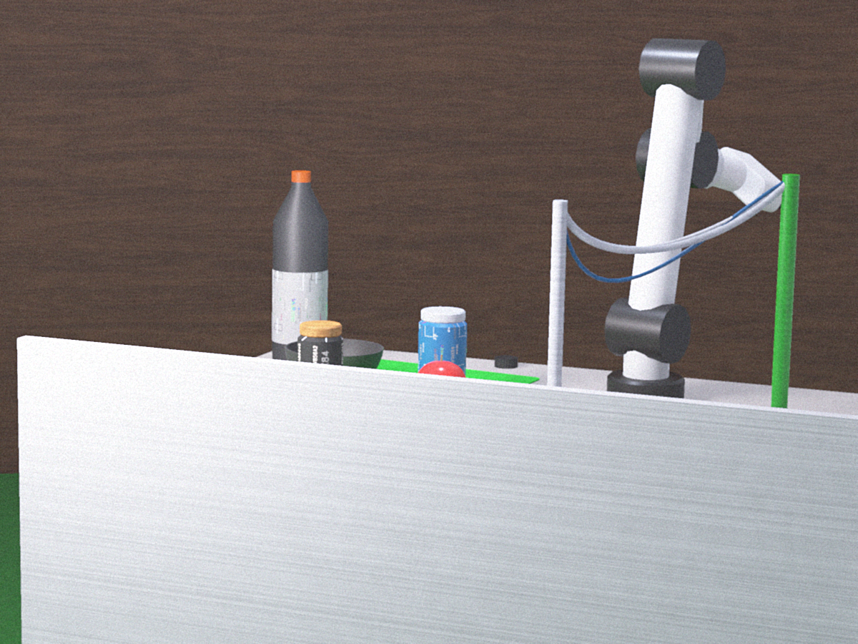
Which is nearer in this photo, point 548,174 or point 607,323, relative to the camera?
point 607,323

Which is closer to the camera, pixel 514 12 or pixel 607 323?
pixel 607 323

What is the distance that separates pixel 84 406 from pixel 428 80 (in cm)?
307.2

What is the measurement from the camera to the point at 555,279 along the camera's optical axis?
8.497 ft

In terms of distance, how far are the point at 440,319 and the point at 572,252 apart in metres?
0.360

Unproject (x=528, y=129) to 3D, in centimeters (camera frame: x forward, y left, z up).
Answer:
(555.7, -28.1, 54.3)

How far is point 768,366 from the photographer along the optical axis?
578.9 centimetres

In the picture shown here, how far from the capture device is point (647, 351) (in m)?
2.913

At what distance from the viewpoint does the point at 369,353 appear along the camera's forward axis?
2.943 metres

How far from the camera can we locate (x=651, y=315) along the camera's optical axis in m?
2.905

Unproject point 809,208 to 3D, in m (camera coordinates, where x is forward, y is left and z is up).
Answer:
(5.726, -1.104, 0.329)

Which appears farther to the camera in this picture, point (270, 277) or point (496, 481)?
point (270, 277)

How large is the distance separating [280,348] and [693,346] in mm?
2795

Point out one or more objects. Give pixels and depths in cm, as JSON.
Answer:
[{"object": "cap", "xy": [505, 362], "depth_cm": 317.0}]

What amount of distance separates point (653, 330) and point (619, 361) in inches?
111.48

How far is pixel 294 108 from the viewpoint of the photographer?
544.6 centimetres

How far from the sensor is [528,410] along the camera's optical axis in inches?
91.84

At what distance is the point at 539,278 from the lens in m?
5.636
